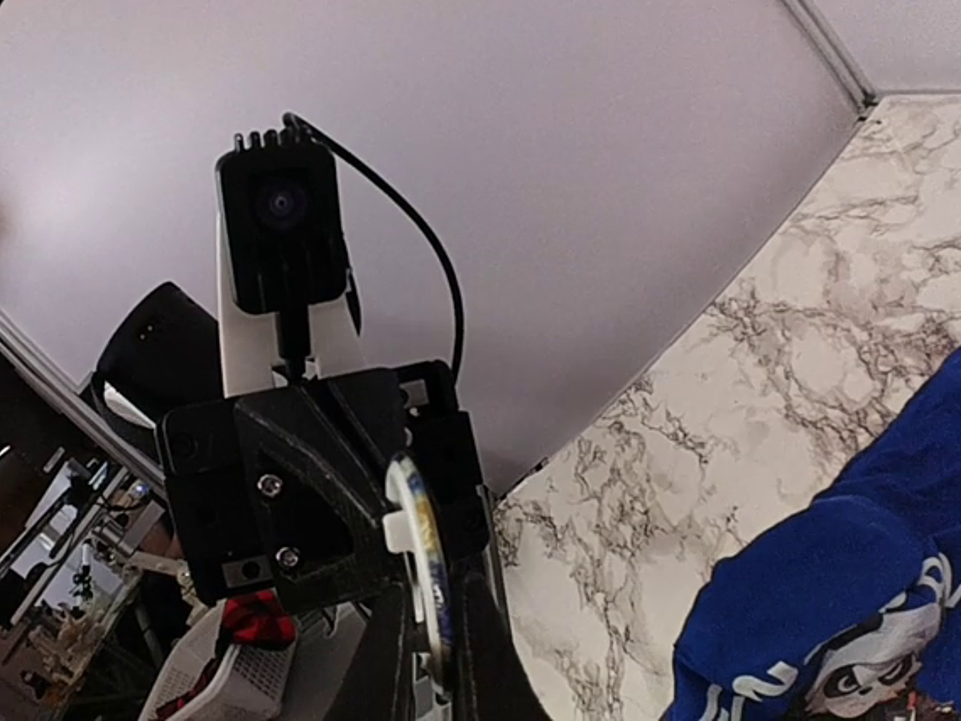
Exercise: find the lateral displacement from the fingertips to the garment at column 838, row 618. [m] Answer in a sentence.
Taken left-right from the claw, the garment at column 838, row 618 is located 0.157 m right.
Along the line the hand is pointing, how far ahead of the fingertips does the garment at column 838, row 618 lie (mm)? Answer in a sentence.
Along the gripper's pointing direction, the garment at column 838, row 618 lies ahead of the fingertips by 29 mm.
